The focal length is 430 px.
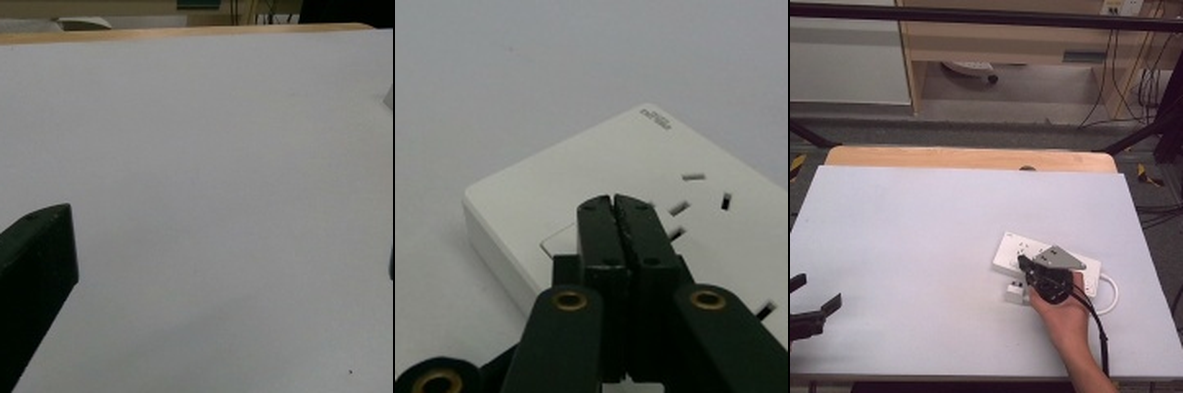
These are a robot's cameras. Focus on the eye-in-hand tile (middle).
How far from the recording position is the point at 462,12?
10.92 inches

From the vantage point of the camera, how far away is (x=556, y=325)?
0.061m

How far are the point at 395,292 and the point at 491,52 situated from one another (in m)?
0.158

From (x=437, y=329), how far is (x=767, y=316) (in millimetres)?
93

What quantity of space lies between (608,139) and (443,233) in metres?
0.069

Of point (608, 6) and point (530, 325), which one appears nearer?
point (530, 325)

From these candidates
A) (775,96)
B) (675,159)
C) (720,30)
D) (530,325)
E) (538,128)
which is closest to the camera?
(530,325)

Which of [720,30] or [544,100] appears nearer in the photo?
[544,100]

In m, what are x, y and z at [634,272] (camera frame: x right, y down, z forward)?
(0.007, 0.013, 0.074)

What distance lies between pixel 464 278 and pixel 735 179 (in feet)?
0.314

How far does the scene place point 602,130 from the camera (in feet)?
0.516

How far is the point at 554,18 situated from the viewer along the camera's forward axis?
27.5 cm

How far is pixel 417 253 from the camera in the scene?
0.145 m

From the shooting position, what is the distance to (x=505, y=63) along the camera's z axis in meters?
0.234

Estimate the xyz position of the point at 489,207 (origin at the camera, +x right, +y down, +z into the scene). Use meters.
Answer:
(-0.031, 0.004, 0.129)

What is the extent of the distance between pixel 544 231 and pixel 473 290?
0.034m

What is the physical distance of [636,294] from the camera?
0.239ft

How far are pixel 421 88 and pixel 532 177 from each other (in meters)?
0.112

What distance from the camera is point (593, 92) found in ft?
0.711

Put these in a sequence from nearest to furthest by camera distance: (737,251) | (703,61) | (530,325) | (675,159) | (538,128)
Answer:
(530,325), (737,251), (675,159), (538,128), (703,61)

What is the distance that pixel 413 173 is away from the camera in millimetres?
172

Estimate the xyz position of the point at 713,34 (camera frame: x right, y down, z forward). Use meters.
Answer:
(0.074, -0.100, 0.266)

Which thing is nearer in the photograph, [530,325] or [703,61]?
[530,325]
